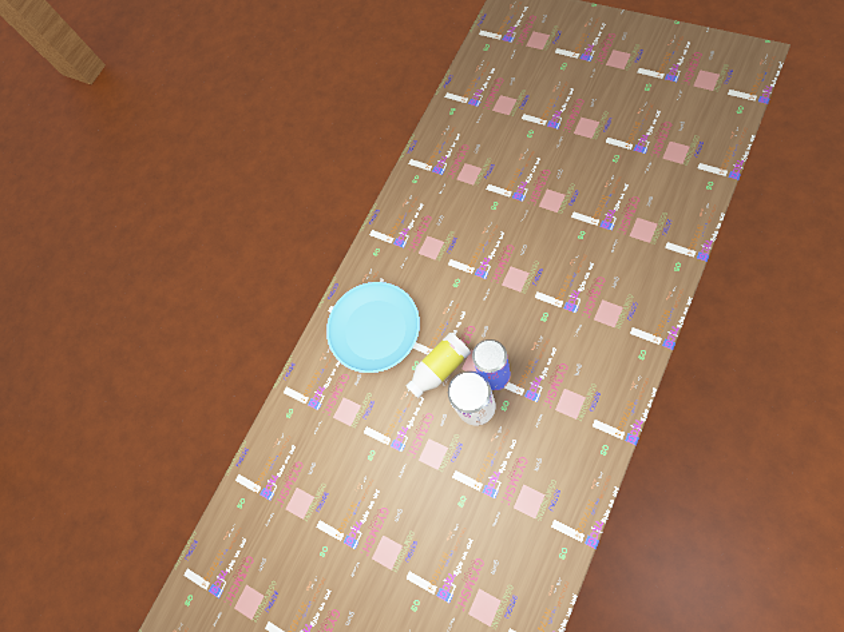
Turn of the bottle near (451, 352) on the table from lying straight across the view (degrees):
45 degrees
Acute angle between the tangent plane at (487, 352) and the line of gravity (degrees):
90 degrees
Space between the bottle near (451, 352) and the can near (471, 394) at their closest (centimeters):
3.3 cm
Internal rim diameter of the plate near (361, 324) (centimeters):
16.5 cm
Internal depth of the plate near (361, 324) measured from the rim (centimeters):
2.1 cm
